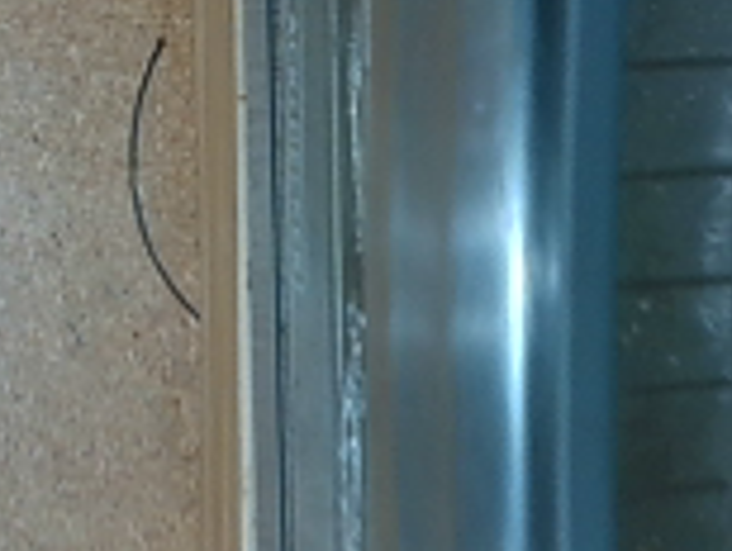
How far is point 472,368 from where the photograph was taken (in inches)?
4.18

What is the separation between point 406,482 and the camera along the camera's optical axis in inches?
4.54

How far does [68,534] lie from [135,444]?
0.091 feet

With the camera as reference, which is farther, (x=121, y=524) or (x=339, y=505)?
(x=121, y=524)

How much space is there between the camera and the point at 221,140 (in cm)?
31.8

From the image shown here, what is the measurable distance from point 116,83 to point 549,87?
0.26 meters

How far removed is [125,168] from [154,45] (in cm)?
3.1

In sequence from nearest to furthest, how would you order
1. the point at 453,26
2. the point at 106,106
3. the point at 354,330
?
1. the point at 453,26
2. the point at 354,330
3. the point at 106,106

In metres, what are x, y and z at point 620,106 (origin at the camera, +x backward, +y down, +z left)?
(-0.103, -0.012, -0.018)

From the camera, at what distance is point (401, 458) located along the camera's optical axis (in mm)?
115

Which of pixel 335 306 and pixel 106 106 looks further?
pixel 106 106

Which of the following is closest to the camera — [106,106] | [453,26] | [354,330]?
[453,26]

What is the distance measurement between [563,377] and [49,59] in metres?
0.26

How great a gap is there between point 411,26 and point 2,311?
0.26 metres

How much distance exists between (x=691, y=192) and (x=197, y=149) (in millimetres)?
217

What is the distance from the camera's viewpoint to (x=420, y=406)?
0.11 m

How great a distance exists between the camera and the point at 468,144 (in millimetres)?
104

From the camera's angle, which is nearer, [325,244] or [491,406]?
[491,406]

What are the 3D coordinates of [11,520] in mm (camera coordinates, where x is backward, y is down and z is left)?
(-362, 60, 87)

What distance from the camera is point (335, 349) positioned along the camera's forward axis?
279 mm

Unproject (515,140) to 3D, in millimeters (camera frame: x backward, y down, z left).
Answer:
(-102, -9, -11)

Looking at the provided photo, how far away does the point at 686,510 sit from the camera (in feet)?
0.51

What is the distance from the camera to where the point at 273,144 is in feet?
0.93
